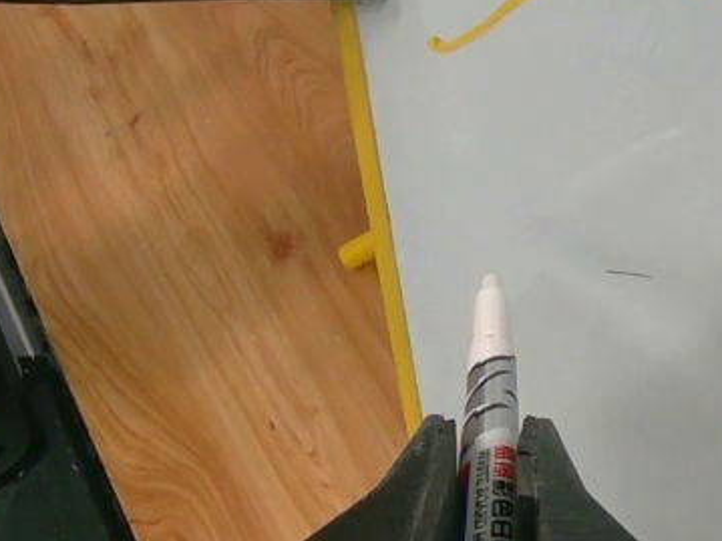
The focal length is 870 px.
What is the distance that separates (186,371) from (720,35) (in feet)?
0.930

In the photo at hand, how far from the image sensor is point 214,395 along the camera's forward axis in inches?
14.96

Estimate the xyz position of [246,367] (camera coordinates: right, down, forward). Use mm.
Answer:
(-46, 41, 379)

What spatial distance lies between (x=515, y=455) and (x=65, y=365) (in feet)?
1.116

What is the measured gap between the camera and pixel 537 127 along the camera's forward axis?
7.83 inches

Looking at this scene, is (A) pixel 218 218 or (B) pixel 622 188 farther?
(A) pixel 218 218

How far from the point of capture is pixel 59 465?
0.396m

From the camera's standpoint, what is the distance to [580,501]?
0.100 meters

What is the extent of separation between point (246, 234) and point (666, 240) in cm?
24.9

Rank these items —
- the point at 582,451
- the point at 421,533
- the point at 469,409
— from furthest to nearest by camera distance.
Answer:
1. the point at 582,451
2. the point at 469,409
3. the point at 421,533

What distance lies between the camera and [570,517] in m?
0.095

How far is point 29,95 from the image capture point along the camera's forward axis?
1.727 ft

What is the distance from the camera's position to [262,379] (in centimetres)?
37.4

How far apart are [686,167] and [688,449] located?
78 mm

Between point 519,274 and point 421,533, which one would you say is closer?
point 421,533

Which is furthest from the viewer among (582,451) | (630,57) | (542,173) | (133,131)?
(133,131)

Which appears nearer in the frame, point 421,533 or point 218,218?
point 421,533

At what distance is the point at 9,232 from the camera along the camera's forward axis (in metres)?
0.481

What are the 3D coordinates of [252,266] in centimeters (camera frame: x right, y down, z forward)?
(-4.6, -0.1, 40.3)

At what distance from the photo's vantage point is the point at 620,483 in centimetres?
23.0

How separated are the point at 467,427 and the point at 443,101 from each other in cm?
9.6

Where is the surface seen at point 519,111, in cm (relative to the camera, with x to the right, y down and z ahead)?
(3.7, -3.7, 19.9)
